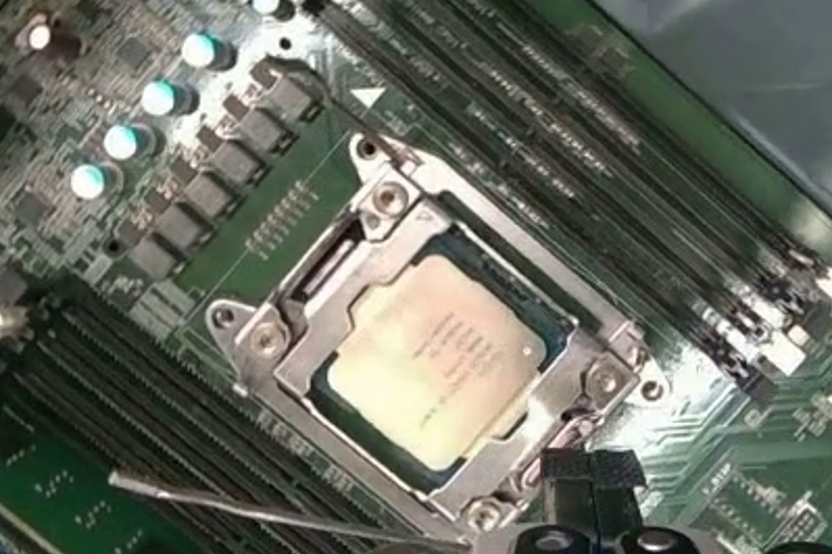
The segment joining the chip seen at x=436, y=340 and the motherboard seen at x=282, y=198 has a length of 5.3 centimeters.
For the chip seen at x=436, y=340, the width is 4.9 centimeters.
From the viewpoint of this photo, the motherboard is 20.7 centimeters away.
